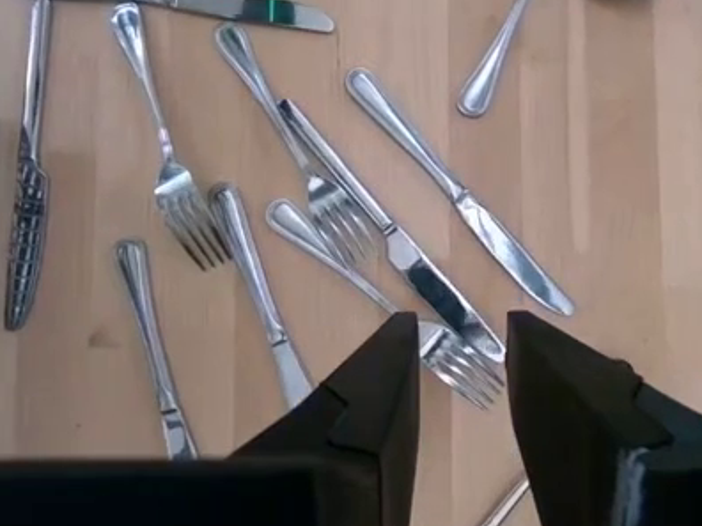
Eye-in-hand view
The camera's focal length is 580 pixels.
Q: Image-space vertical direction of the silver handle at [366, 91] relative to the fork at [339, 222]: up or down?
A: Up
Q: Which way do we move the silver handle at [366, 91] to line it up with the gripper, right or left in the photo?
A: Right
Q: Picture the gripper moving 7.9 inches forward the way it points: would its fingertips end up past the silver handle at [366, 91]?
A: No
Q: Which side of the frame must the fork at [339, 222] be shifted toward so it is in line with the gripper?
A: Right
